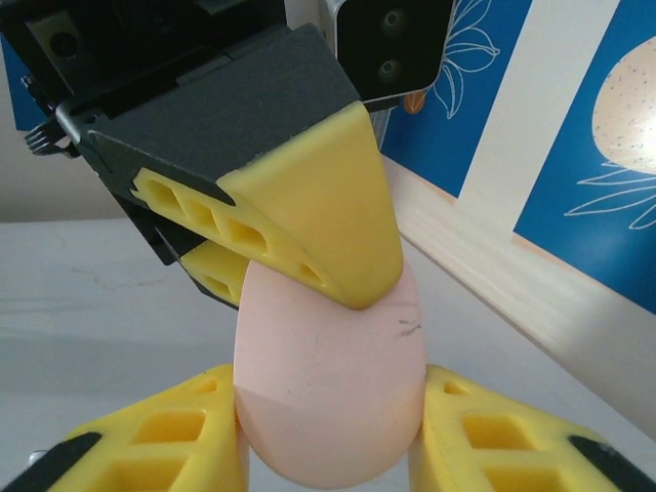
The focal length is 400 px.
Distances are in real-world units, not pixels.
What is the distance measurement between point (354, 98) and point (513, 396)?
20.48 inches

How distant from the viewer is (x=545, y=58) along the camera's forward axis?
56.9 centimetres

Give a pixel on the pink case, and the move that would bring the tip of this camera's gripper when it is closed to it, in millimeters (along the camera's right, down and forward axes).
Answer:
(328, 390), offset (-1, -7, -18)

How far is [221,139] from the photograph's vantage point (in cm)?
7.3

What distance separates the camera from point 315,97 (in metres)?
0.08

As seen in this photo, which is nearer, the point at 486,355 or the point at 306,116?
the point at 306,116

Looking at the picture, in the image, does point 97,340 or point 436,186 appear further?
point 436,186

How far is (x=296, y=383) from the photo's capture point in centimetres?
7.6

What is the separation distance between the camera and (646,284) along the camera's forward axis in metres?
0.48

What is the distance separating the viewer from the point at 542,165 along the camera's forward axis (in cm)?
58.6

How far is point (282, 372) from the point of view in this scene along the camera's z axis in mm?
77

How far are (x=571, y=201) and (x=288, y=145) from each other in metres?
0.60

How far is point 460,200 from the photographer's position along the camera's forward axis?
28.37 inches

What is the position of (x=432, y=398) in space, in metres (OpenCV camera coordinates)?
(0.020, 0.029, 0.076)

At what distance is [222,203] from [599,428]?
0.57 meters

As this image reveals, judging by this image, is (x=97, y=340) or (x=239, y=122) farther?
(x=97, y=340)

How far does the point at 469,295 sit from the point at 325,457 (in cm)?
65.6

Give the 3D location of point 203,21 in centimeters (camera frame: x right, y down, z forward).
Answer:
(-2.9, -5.4, 9.6)
